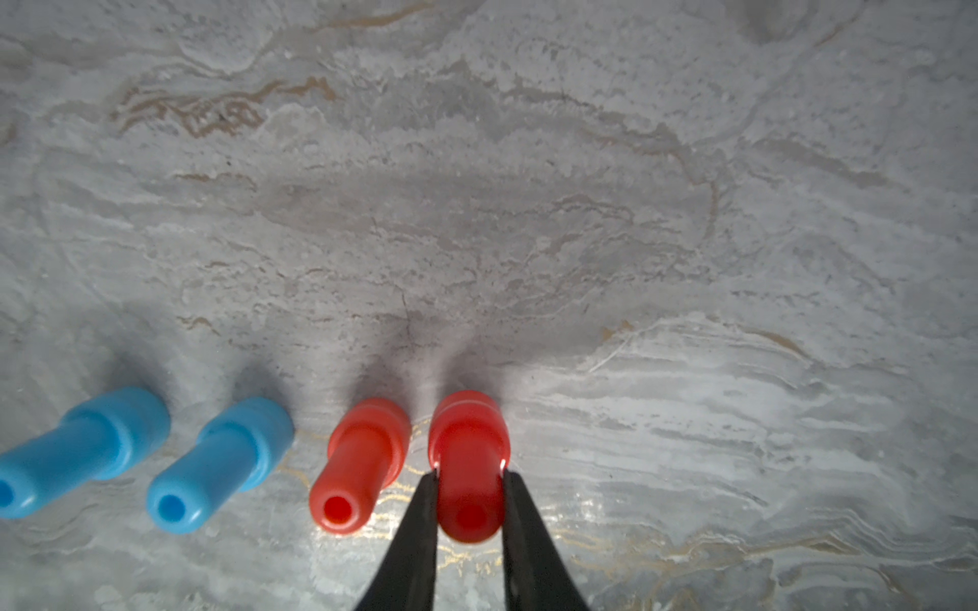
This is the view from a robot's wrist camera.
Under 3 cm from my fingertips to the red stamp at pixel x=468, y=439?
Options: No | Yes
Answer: Yes
